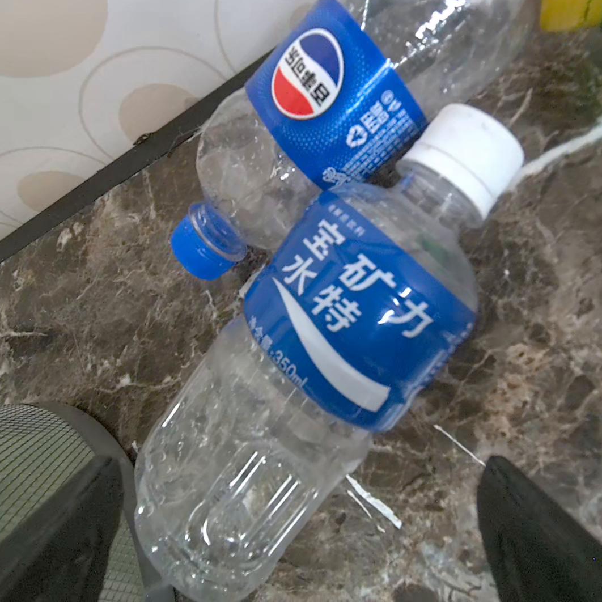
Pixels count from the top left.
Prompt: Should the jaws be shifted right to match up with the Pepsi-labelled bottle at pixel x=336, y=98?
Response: yes

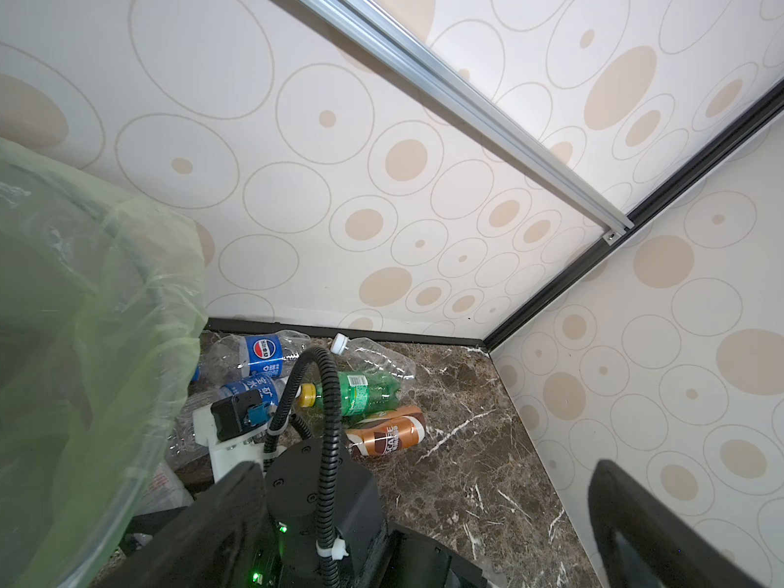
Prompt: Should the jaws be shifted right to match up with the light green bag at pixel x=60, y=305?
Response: no

